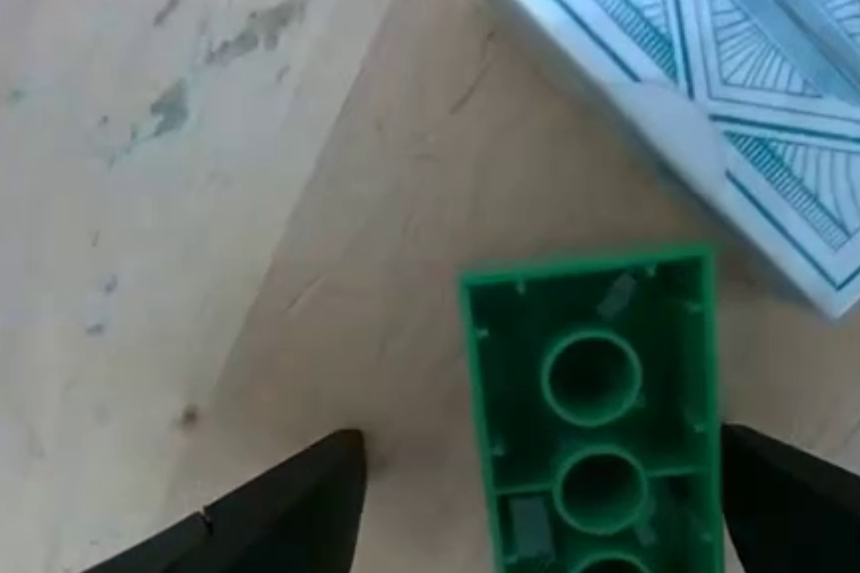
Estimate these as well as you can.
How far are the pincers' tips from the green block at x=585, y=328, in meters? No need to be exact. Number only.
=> 0.03
